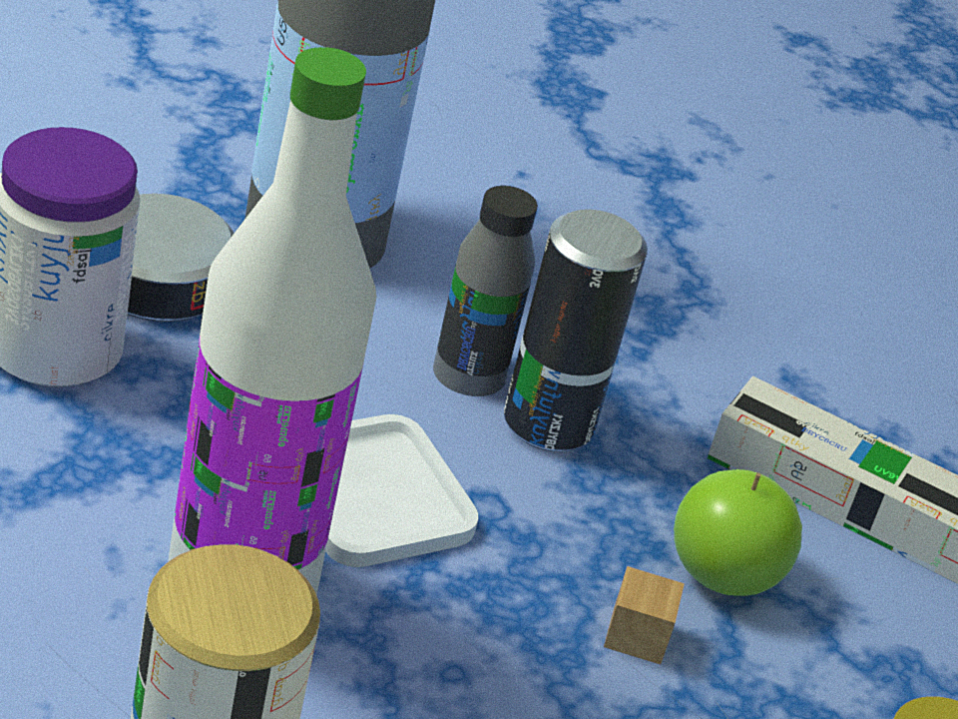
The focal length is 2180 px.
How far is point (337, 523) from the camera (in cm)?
113.3
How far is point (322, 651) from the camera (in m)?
1.064
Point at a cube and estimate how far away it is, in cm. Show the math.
Pixel: (644, 615)
Edges: (632, 655), (656, 575)
Size in the image = √((656 − 632)² + (655 − 575)²) = 84 px
Physical size ≈ 4.2 cm
Distance = focal length × physical size ÷ size in the image = 2180 × 4.2 ÷ 84 = 109.0 cm
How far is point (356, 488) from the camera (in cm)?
115.7
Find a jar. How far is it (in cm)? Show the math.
Pixel: (65, 255)
Edges: (70, 128), (70, 385)
Size in the image = 385 − 128 = 257 px
Physical size ≈ 13.8 cm
Distance = focal length × physical size ÷ size in the image = 2180 × 13.8 ÷ 257 = 117.1 cm
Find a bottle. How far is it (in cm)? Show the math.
Pixel: (282, 343)
Edges: (206, 298), (369, 330)
Size in the image = √((369 − 206)² + (330 − 298)²) = 166 px
Physical size ≈ 7.4 cm
Distance = focal length × physical size ÷ size in the image = 2180 × 7.4 ÷ 166 = 97.2 cm
